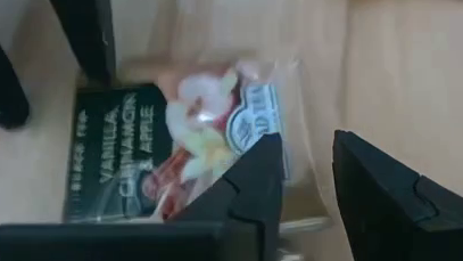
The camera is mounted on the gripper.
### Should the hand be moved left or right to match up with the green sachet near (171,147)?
left

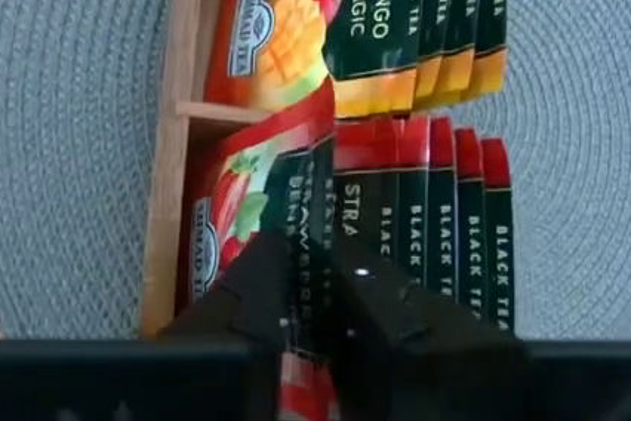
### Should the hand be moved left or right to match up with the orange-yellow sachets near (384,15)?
right

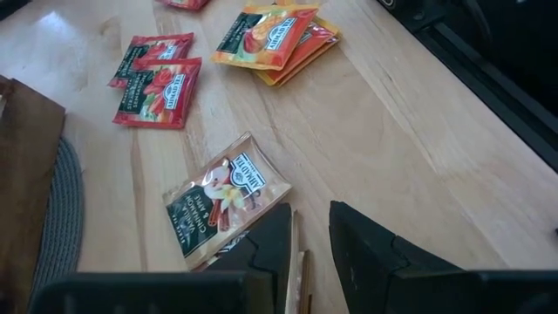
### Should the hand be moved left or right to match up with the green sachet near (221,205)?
left

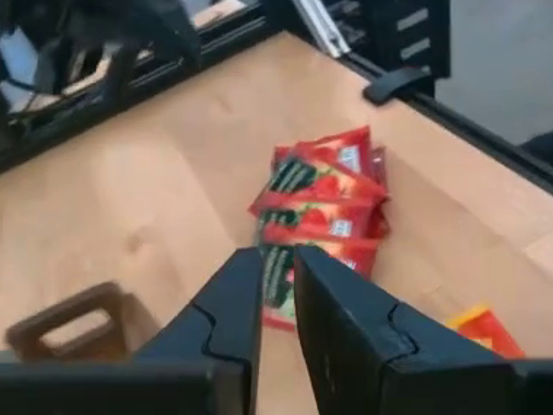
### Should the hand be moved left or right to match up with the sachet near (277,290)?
right

